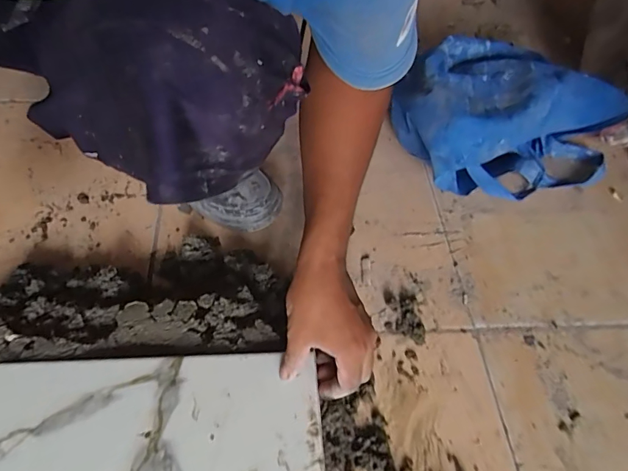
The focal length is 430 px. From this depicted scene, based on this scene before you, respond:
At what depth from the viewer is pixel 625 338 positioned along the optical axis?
22.17 inches

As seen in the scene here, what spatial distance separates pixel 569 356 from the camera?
541mm

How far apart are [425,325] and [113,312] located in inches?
14.32

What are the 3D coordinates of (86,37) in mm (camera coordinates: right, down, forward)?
(-121, -105, 218)

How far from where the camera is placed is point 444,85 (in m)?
0.625

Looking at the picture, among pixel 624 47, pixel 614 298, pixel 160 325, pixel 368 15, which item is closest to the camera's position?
pixel 368 15

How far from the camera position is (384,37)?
296 mm

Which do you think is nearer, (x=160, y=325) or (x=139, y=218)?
(x=160, y=325)

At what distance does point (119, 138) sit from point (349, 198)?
0.206m

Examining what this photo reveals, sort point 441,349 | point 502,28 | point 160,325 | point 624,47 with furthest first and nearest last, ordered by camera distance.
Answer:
point 502,28 > point 624,47 > point 441,349 > point 160,325

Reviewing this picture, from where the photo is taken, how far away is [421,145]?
1.949 ft

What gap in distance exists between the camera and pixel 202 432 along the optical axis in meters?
0.391

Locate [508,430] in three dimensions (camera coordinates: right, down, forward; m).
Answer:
(0.209, 0.210, 0.486)

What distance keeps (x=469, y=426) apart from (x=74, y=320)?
0.433m

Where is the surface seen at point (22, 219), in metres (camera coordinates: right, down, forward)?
(-0.387, -0.022, 0.557)

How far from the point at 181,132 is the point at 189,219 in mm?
388

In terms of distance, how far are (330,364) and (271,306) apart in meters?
0.114

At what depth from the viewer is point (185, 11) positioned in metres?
0.199

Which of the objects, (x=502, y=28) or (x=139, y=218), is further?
(x=502, y=28)

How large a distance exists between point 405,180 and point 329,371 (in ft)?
1.178

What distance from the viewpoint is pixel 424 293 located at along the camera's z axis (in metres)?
0.563

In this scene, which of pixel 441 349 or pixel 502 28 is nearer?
pixel 441 349

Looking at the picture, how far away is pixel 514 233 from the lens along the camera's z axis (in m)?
0.637
